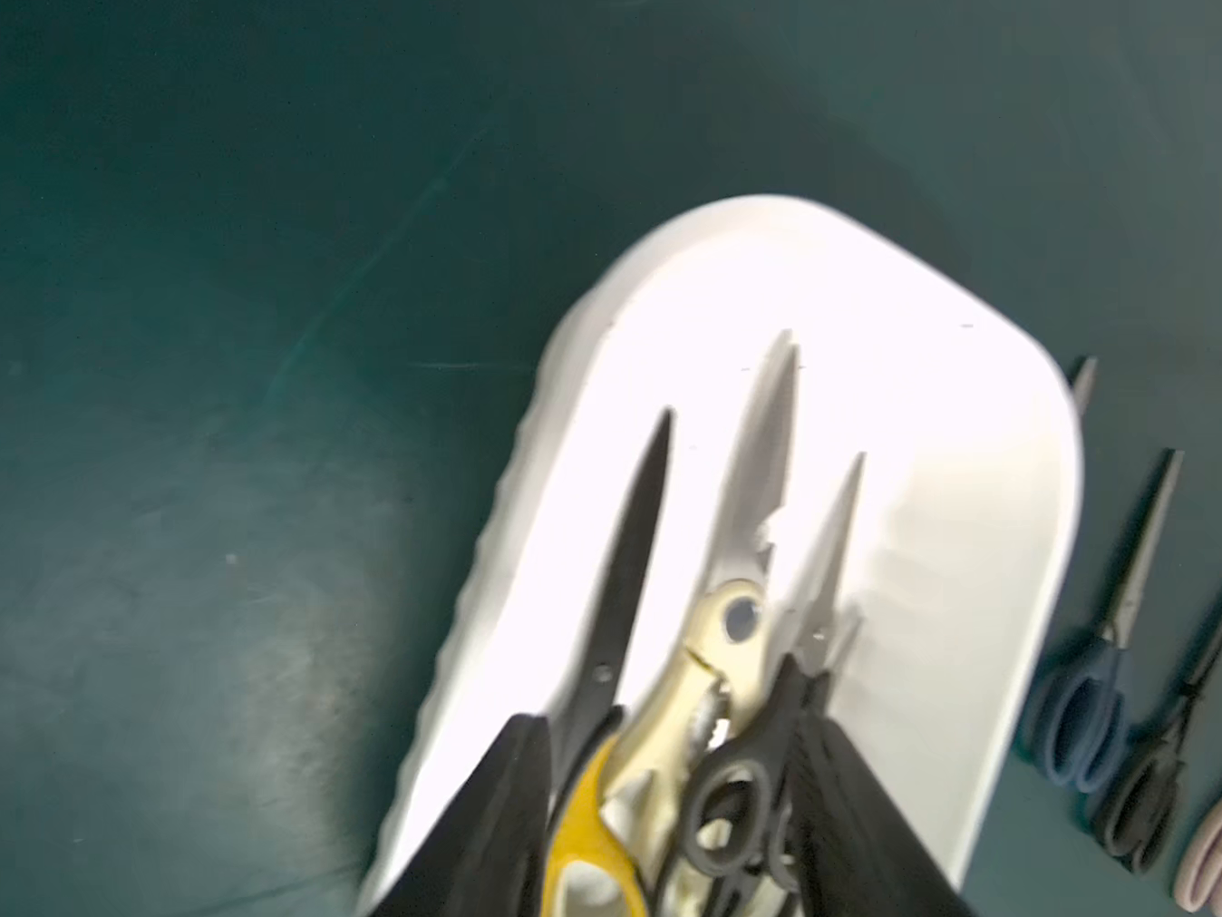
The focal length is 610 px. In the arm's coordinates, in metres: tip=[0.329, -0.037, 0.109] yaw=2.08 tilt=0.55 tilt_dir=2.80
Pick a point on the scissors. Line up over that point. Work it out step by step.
Scissors: at (1084, 726)
Going straight down, the gripper lands at: (543, 559)
Error right in the image: about 0.255 m
Error up in the image: about -0.115 m
Image right, in the arm's axes = (cos(yaw), sin(yaw)) = (cos(2.08), sin(2.08)) = (-0.487, 0.873)
Image up, in the arm's axes = (-sin(yaw), cos(yaw)) = (-0.873, -0.487)
Move = error right * image right + error up * image up = 0.255 * (-0.487, 0.873) + (-0.115) * (-0.873, -0.487) = (-0.024, 0.279) m
New position = tip + move = (0.329, -0.037) + (-0.024, 0.279) = (0.305, 0.242) m
Length of the move = sqrt((-0.024)^2 + 0.279^2) = 0.280 m
Lined up before the move (within 0.02 m)? 0.280 >= 0.02, so no
